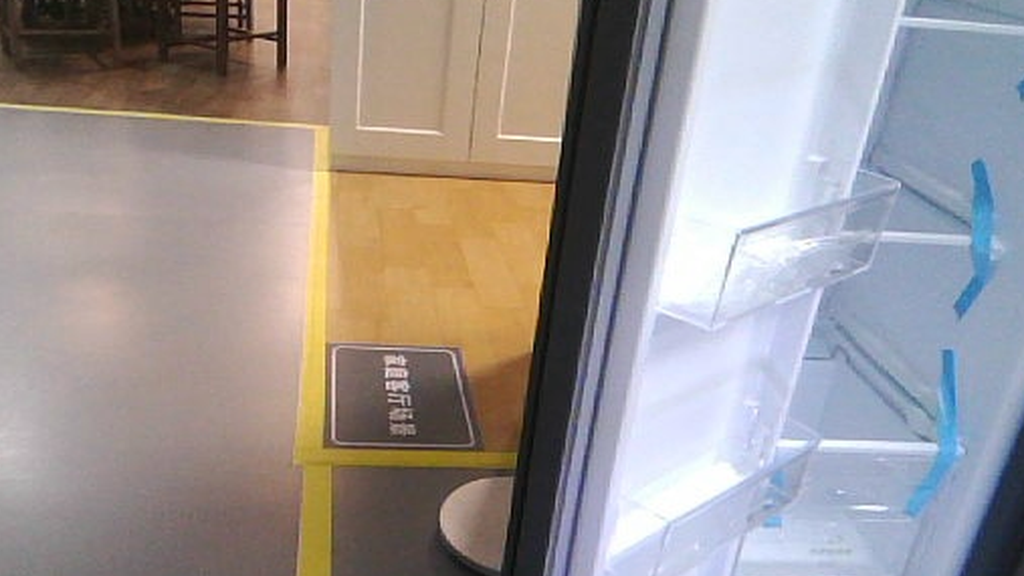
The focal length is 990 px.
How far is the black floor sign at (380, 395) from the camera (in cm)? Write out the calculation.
Physical size ≈ 29.2 cm
Endpoints: (329, 394), (468, 398)
Apparent size = sqrt((468 - 329)^2 + (398 - 394)^2) = 139 px
Distance = focal length * physical size / apparent size = 990 * 29.2 / 139 = 208.0 cm
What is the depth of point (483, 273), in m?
2.756
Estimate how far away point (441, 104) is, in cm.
353.6
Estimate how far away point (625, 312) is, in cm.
82.4
